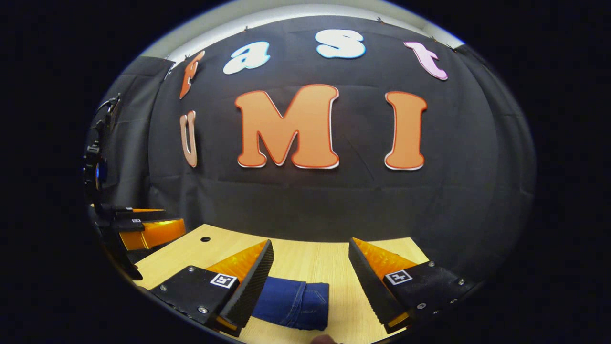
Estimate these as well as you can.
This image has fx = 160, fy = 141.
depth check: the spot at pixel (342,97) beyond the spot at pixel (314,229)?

Nope.

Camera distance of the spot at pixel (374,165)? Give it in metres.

~0.456 metres.

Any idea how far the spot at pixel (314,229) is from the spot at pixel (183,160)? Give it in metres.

~0.746 metres.

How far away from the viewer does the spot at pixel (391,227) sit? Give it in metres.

~0.535 metres.

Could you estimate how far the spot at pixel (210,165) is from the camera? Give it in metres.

~0.556 metres.

